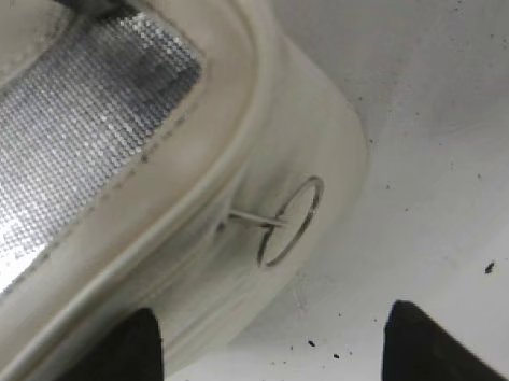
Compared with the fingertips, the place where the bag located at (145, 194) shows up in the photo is higher.
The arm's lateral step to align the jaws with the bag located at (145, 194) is 2.4 centimeters to the left.
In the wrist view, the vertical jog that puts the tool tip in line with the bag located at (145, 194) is 4.0 centimeters up.
